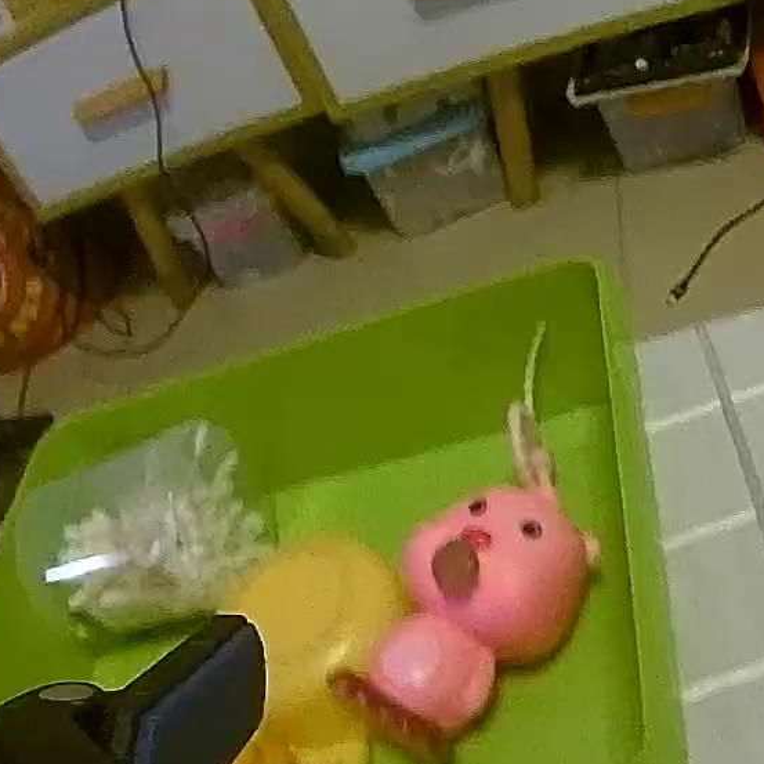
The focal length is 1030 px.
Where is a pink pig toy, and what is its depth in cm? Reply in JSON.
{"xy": [492, 569], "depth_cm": 29.1}
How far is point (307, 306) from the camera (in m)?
1.124
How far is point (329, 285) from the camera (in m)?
1.138
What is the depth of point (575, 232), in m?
1.050
